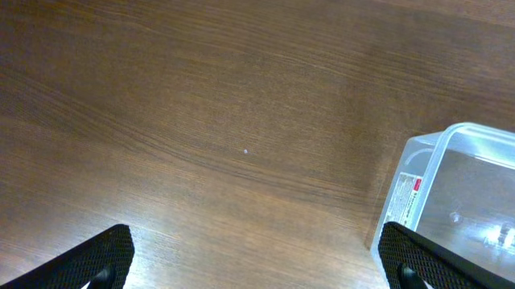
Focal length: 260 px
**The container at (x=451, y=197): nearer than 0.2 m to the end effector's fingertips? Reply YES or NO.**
NO

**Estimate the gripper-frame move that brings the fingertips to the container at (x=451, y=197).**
right 0.244 m; down 0.130 m; forward 0.193 m

